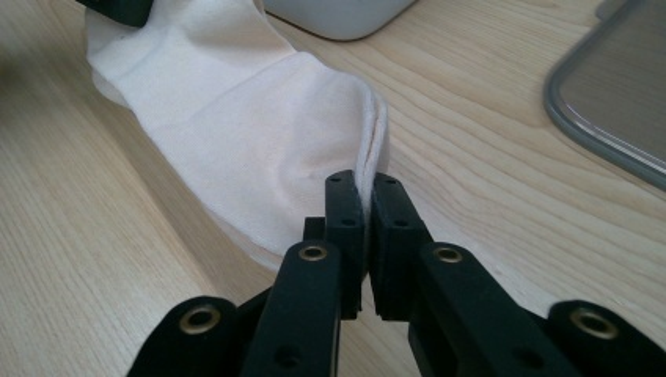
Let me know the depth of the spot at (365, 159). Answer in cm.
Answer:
10.4 centimetres
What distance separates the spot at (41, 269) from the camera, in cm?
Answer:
14.2 centimetres
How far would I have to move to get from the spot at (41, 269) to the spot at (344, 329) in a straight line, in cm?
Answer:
12.9 centimetres
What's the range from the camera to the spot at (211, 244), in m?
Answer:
0.144 metres
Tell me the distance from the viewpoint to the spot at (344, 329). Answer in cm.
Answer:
12.3 centimetres
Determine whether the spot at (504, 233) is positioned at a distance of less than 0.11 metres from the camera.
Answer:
No
